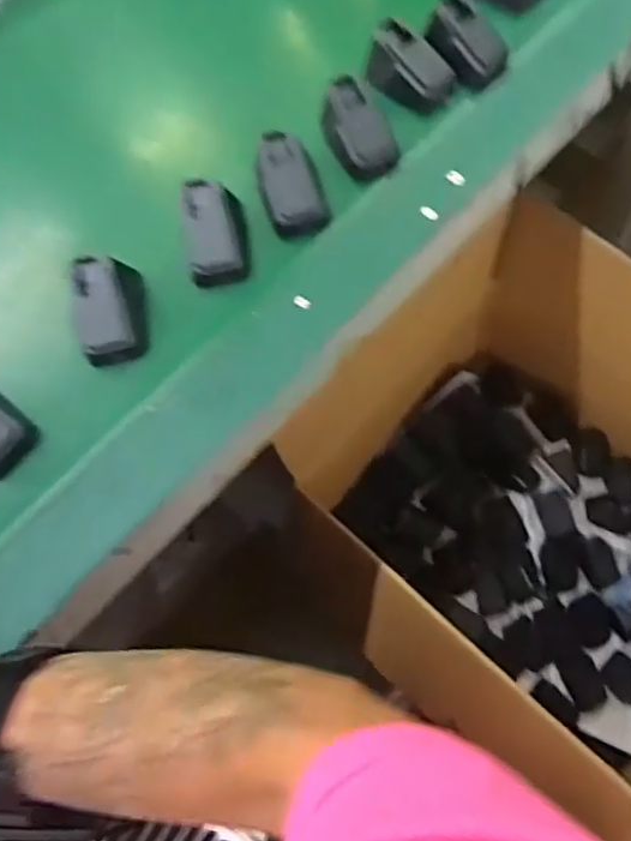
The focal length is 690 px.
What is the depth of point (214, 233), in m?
0.465
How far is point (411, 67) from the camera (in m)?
0.505
